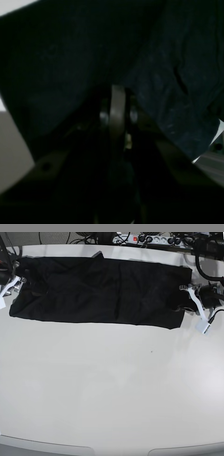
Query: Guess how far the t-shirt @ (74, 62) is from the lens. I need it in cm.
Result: Roughly 13.5 cm.
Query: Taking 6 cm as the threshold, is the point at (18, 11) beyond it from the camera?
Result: Yes
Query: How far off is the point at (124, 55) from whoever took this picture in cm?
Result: Around 16.2 cm.
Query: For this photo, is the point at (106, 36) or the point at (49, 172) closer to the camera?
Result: The point at (49, 172) is closer to the camera.
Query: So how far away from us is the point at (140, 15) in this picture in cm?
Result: 16.2 cm from the camera.
